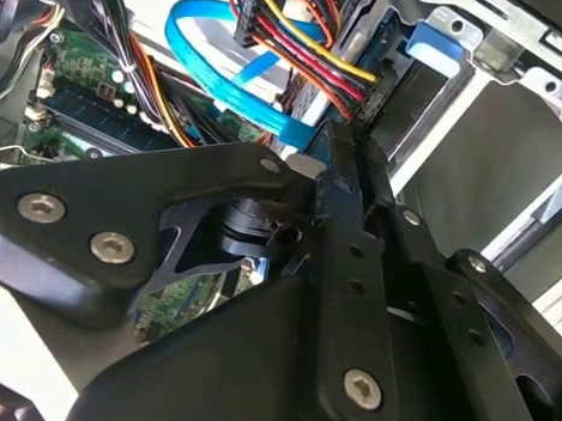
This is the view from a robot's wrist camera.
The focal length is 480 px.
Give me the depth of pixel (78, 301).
7.1 centimeters

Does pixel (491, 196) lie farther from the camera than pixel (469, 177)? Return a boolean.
false

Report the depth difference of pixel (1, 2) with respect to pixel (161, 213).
15.2 centimeters

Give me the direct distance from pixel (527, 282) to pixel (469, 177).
9.1 centimeters

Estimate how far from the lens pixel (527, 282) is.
16.6 centimeters

